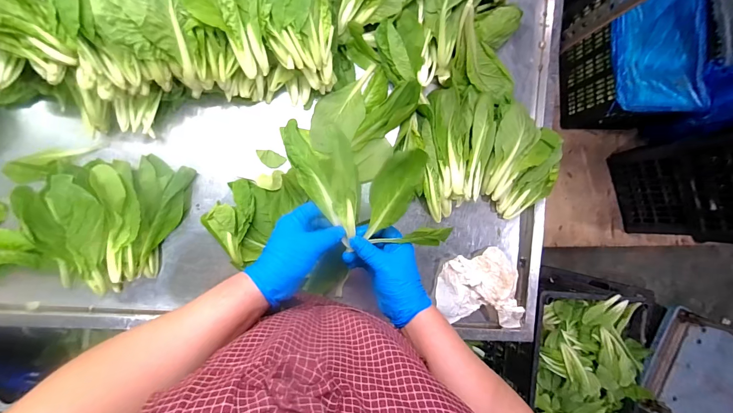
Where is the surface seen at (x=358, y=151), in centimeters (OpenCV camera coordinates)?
(-1.4, -9.1, 54.5)

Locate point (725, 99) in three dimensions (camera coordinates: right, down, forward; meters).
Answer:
(1.039, -0.309, 0.952)

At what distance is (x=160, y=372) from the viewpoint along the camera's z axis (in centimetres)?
29.3

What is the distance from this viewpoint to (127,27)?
37.9cm

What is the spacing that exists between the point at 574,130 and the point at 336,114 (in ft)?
3.730

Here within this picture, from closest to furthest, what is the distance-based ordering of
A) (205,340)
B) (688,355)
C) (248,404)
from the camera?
(248,404), (205,340), (688,355)

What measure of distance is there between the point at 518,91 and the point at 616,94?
66.4 centimetres

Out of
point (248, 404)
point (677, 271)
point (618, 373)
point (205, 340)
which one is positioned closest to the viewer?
point (248, 404)

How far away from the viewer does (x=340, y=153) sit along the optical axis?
1.317 ft

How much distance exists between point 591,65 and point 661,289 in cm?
98.5

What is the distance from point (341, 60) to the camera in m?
0.536

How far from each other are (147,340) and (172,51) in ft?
1.108

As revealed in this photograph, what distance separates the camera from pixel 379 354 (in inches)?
12.10

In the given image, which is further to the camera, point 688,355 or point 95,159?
point 688,355

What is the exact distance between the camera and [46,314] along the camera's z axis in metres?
0.469

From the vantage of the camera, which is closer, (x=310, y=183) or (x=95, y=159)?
(x=310, y=183)

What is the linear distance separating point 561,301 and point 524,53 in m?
0.625

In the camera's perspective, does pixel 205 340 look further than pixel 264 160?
No

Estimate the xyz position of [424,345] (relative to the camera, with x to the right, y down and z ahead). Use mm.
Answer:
(70, 168, 396)

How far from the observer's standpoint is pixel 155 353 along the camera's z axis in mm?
297

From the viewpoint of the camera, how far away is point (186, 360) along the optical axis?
0.306 meters

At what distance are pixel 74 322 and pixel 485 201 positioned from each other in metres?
0.654

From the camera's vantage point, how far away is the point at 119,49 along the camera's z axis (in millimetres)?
388
